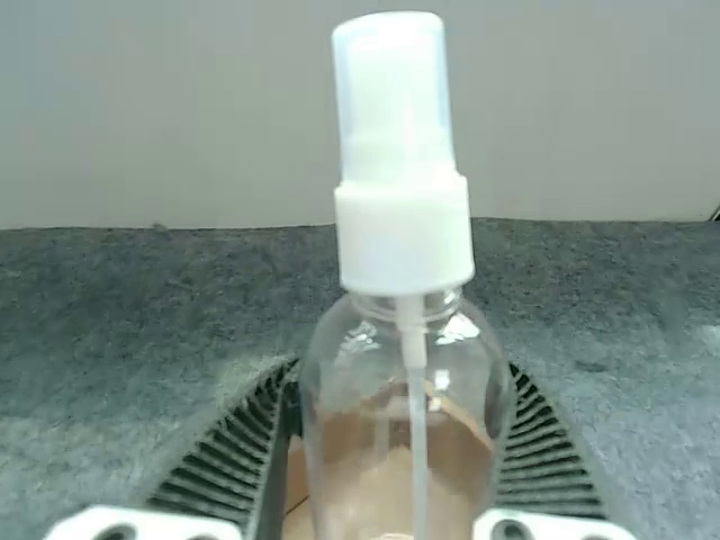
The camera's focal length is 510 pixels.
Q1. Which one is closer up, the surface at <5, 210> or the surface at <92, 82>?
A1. surface at <92, 82>

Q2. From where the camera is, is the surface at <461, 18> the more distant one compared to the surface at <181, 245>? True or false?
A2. false

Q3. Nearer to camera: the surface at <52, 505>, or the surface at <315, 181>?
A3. surface at <52, 505>

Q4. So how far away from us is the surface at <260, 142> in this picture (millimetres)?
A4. 314

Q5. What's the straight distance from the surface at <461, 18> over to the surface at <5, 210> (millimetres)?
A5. 303

